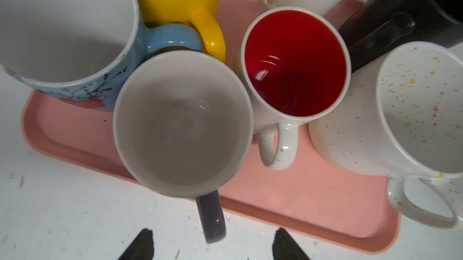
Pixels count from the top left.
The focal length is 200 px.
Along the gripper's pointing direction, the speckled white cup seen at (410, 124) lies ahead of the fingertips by 4.0 in.
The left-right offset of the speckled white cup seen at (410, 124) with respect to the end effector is 7.3 in to the right.
